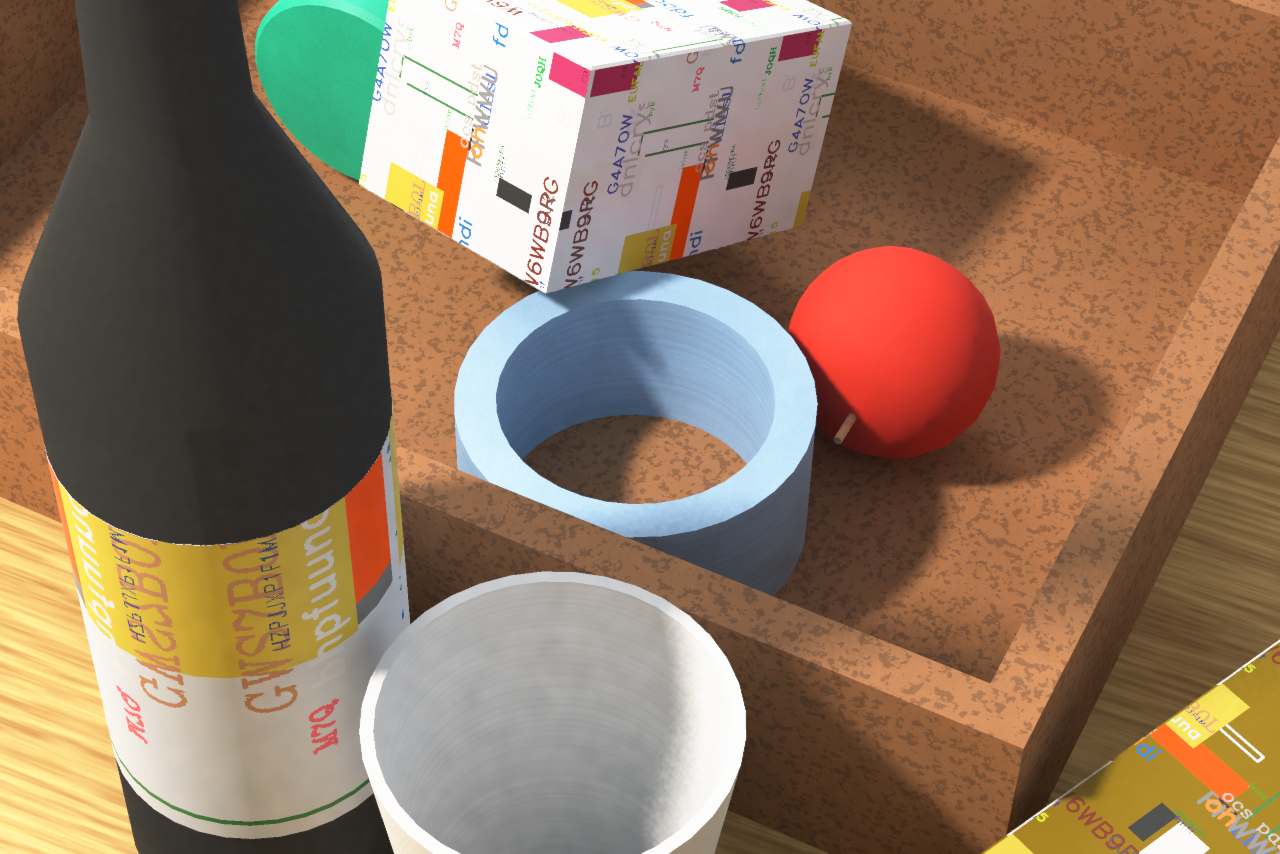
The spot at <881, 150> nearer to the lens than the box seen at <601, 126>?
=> no
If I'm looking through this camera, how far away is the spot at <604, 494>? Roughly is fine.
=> Around 30 inches.
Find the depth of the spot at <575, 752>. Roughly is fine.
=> 26 inches.
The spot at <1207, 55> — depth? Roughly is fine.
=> Around 33 inches.
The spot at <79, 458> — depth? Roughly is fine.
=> It's 22 inches away.
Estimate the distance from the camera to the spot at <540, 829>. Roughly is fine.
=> Around 27 inches.
